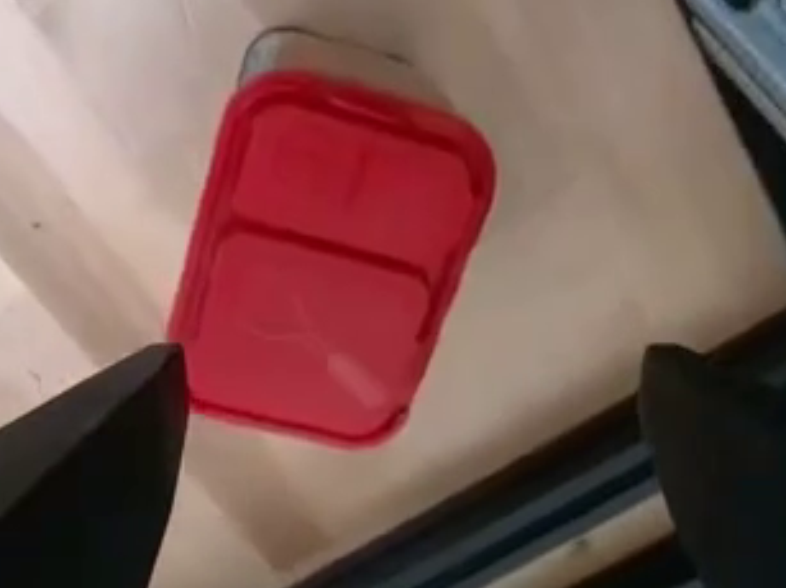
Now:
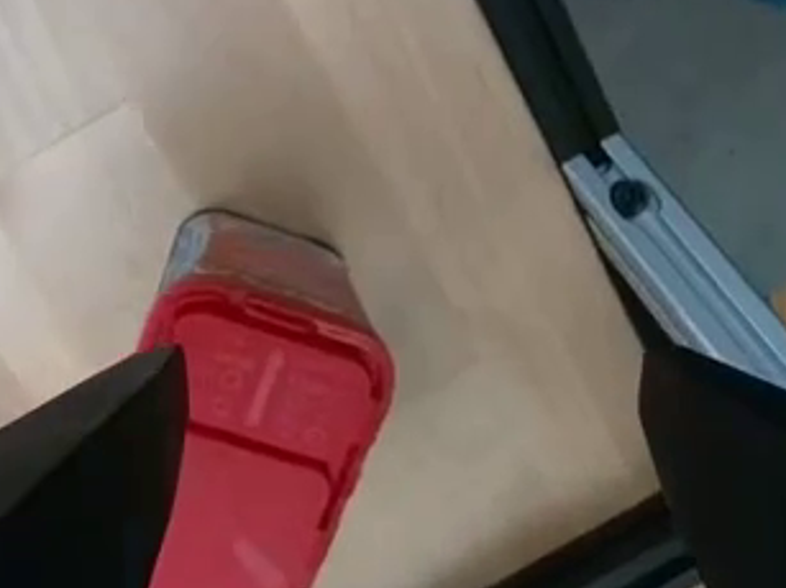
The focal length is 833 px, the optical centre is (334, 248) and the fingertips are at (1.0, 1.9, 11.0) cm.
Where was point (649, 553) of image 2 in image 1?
[766, 375]
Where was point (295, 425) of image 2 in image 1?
[388, 227]
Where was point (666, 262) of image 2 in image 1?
out of view
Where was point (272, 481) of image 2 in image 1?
[366, 289]
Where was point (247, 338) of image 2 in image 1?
[330, 132]
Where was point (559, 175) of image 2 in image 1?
out of view
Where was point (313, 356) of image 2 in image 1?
[405, 149]
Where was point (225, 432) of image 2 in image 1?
[310, 237]
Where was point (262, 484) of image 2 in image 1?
[355, 292]
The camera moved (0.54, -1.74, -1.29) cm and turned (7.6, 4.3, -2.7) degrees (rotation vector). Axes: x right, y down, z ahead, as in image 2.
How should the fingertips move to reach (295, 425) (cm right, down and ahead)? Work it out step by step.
In image 1: (388, 227)
Lens distortion: small
Corrected for the turn = (388, 227) rotated by (-7.6, -4.3, 2.7) degrees = (324, 339)
Disparity in y = 339 - 425 = -86 px
Pixels from centre = 339 - 248 = 91 px
Depth = (focal length × move down - pixels from centre × move ahead) / disparity = (833 × (-1.74) - 91 × (-1.29)) / (-86) = (-1449.42 - (-117.39)) / (-86) = -1332.03 / (-86) = 15.5 cm
Right of the camera = (x - centre x) × depth / focal length = (295 - 334) × 15.5 / 833 = -0.7 cm
Down from the camera = (y - centre y) × depth / focal length = (425 - 248) × 15.5 / 833 = 3.3 cm
From the fingertips = (right, down, depth) - fingertips = (-0.7, 3.3, 15.5) - (1.0, 1.9, 11.0) = (-1.7, 1.4, 4.5) cm
If I closed now, would that point be between the fingertips? no
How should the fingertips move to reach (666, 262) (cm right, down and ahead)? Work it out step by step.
In image 1: out of view, so can't triangulate
Depth ≈ 21.3 cm
Right of the camera = (x - centre x) × depth / focal length = (666 - 334) × 21.3 / 833 = 8.5 cm
Down from the camera = (y - centre y) × depth / focal length = (262 - 248) × 21.3 / 833 = 0.4 cm
From the fingertips = (right, down, depth) - fingertips = (8.5, 0.4, 21.3) - (1.0, 1.9, 11.0) = (7.5, -1.5, 10.3) cm
If I closed now, would that point be between the fingertips? no
